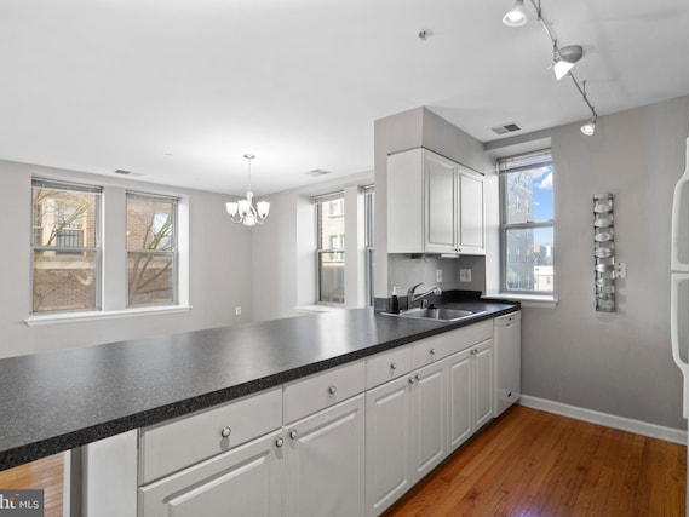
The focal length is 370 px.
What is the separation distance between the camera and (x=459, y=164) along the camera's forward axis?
3.15 m

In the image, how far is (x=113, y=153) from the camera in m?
3.80

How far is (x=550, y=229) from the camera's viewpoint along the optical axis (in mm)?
3409

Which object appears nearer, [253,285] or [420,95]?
[420,95]

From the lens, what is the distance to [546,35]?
1.92 metres

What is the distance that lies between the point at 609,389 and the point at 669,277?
0.96 metres

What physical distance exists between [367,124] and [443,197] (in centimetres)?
91

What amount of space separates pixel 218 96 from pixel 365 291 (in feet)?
10.1

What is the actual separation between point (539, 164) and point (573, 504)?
2.79 metres

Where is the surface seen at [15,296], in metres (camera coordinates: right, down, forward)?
(-3.57, 0.41, 4.02)

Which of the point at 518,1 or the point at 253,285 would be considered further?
the point at 253,285

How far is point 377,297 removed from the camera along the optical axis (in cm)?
290

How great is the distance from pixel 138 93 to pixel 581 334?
3.85 metres

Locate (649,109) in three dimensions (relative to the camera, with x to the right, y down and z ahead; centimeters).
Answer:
(228, -111, 272)

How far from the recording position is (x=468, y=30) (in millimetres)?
1880

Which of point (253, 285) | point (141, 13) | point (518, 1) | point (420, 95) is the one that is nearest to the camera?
point (518, 1)

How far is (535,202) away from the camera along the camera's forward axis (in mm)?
3539

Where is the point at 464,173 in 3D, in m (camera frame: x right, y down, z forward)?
(1.05, -0.74, 3.20)

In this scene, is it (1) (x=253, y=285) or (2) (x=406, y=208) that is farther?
(1) (x=253, y=285)

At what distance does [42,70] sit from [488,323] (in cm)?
340

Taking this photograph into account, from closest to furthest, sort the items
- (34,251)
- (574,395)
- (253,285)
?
(574,395) < (34,251) < (253,285)

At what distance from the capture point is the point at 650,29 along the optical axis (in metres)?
1.87

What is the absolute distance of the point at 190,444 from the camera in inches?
43.3
